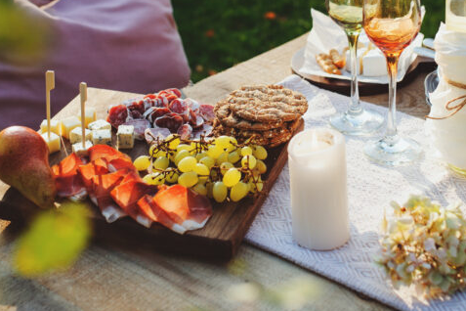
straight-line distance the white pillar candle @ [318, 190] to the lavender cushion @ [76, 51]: 0.75 metres
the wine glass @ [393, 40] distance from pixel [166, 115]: 0.29 metres
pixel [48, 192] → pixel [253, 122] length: 0.24 metres
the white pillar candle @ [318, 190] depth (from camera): 1.11 metres
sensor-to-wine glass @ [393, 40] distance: 1.25 metres
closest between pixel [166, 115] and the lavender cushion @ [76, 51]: pixel [166, 115]
